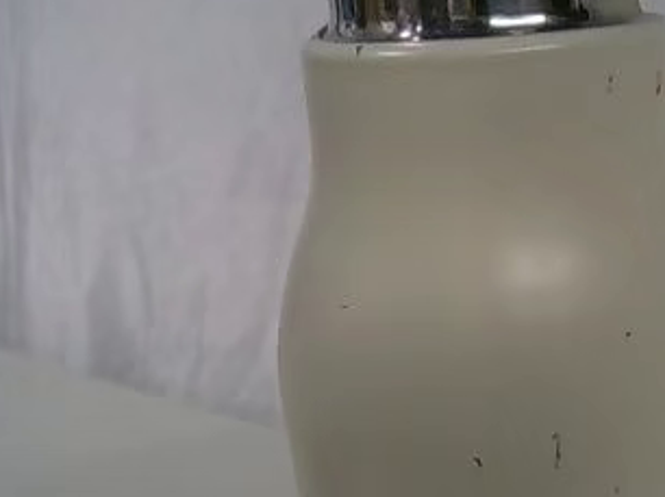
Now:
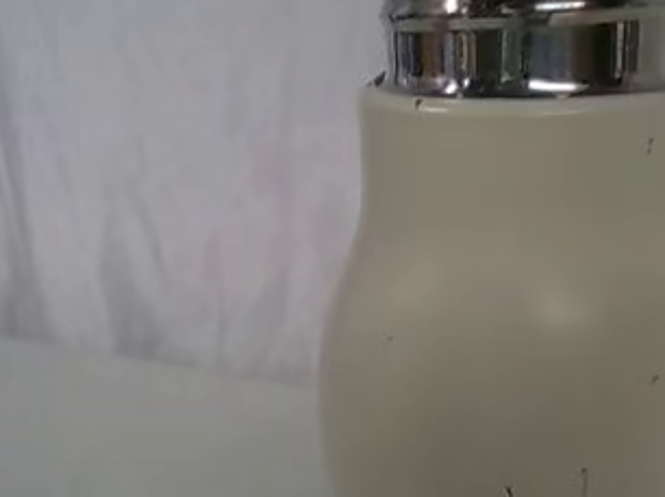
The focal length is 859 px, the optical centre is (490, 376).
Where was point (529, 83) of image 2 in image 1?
moved
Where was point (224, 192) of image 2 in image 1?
[219, 246]
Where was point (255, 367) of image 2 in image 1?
[221, 403]
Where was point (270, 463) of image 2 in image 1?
[239, 493]
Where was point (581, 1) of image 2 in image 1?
moved
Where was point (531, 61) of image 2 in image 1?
moved
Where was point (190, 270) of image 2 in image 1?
[174, 308]
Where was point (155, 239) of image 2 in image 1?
[146, 277]
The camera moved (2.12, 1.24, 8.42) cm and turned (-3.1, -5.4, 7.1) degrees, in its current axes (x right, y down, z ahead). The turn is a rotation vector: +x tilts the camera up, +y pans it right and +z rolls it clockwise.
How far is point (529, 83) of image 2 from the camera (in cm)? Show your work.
Match in image 1: it moved, so can't triangulate
Depth ≈ 10.1 cm
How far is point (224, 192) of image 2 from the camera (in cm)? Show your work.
Match in image 1: (219, 246)
Lens distortion: small
Corrected for the turn = (219, 246) rotated by (3.1, 5.4, -7.1) degrees = (287, 231)
Parallax in x = 287 - 224 = 63 px
Pixels from centre = 287 - 490 = -203 px
Depth = (focal length · move right - pixels from centre · move ahead) / parallax = (859 · 2.12 - (-203) · 8.42) / 63 = (1821.08 - (-1709.26)) / 63 = 3530.34 / 63 = 56.0 cm
